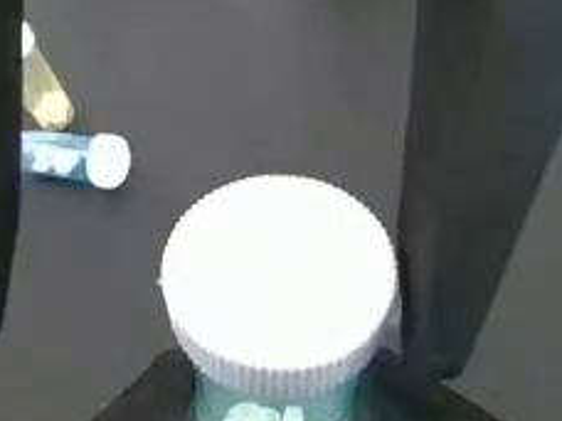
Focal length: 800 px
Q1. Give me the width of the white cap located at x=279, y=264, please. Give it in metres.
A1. Maybe 0.027 metres.

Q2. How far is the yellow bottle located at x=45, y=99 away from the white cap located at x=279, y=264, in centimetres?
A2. roughly 36.8 centimetres

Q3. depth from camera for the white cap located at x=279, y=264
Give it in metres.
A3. I'd say 0.095 metres.

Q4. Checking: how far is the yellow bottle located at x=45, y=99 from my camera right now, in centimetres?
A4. Depth: 44.2 centimetres.

